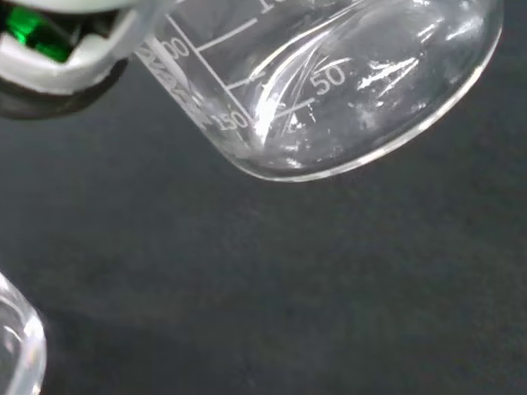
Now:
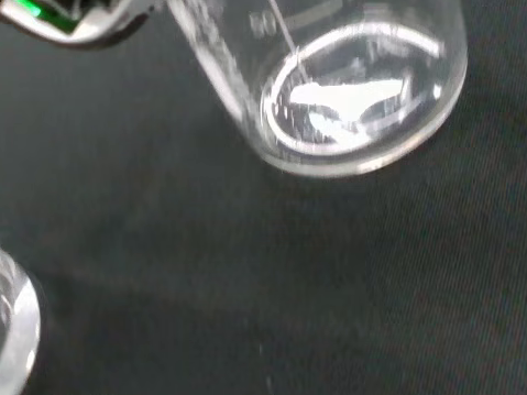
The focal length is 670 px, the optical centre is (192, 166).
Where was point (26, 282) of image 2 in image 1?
[33, 315]
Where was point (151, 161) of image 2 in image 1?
[150, 209]
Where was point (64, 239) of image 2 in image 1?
[68, 276]
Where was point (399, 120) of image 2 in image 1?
moved
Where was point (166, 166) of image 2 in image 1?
[164, 215]
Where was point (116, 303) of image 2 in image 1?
[116, 337]
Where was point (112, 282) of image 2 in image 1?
[113, 318]
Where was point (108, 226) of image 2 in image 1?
[109, 266]
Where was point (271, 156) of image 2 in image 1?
moved
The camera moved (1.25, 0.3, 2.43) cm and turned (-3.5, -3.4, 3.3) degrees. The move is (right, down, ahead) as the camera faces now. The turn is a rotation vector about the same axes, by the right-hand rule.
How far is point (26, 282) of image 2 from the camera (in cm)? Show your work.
Match in image 1: (33, 315)
Lens distortion: small
Corrected for the turn = (33, 315) rotated by (3.5, 3.4, -3.3) degrees = (83, 279)
Shift in x = 83 - 26 = 57 px
Pixels from centre = 83 - 192 = -109 px
Depth = (focal length × move right - pixels from centre × move ahead) / shift = (670 × 1.25 - (-109) × 2.43) / 57 = (837.5 - (-264.87)) / 57 = 1102.37 / 57 = 19.3 cm
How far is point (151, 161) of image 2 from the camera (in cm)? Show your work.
Match in image 1: (150, 209)
Lens distortion: small
Corrected for the turn = (150, 209) rotated by (3.5, 3.4, -3.3) degrees = (191, 169)
Shift in x = 191 - 151 = 40 px
Pixels from centre = 191 - 192 = -1 px
Depth = (focal length × move right - pixels from centre × move ahead) / shift = (670 × 1.25 - (-1) × 2.43) / 40 = (837.5 - (-2.43)) / 40 = 839.93 / 40 = 21.0 cm
